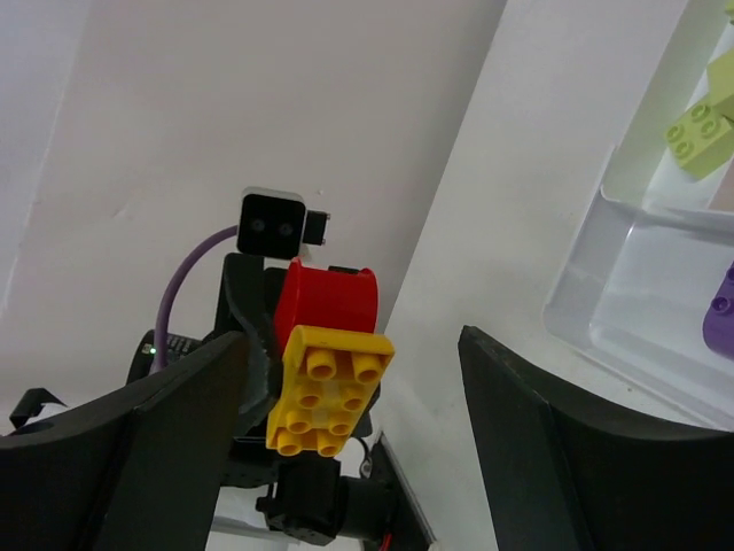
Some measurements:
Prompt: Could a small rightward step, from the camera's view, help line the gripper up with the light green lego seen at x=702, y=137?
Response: yes

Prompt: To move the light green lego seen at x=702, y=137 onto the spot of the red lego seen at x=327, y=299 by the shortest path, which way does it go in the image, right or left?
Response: left

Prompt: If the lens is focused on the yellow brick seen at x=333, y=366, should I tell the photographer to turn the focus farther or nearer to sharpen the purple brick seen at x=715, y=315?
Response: farther

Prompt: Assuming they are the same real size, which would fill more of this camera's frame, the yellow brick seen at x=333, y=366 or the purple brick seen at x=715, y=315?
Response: the yellow brick

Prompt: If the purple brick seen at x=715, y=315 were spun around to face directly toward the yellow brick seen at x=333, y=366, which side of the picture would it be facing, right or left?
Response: left

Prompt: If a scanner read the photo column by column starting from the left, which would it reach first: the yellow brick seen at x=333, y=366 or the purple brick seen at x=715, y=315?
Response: the yellow brick

